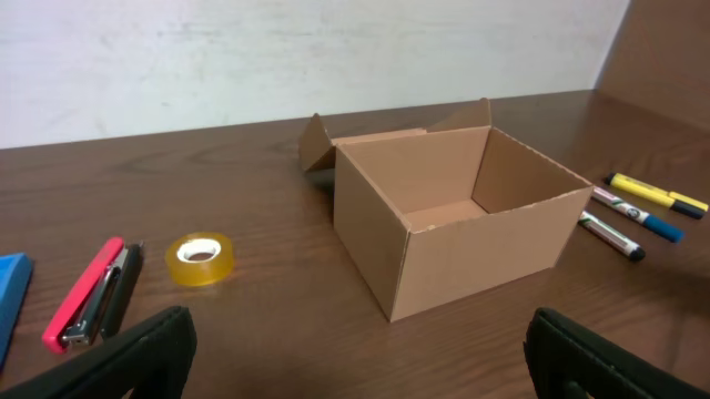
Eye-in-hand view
<question>To shift a digital zoom from framing the blue block @ (x=16, y=264) to framing the yellow tape roll, which horizontal direction must the view pan in the image, left or right?</question>
<answer>right</answer>
<question>If the yellow tape roll were pushed farther away from the gripper in the camera view, which side of the gripper would it end up on, right or left?</question>
<answer>left</answer>
